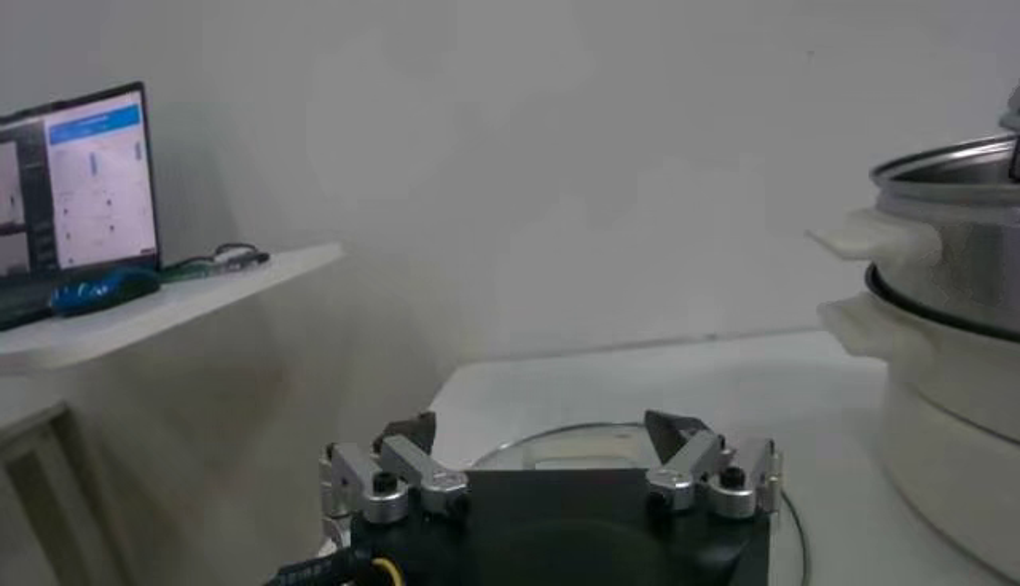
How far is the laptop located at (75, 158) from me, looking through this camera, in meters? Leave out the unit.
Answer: 0.723
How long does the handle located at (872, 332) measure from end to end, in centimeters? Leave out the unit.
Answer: 7.2
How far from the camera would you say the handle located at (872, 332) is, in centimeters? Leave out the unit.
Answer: 30.7
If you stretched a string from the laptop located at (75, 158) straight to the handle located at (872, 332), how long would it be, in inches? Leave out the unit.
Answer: 37.4
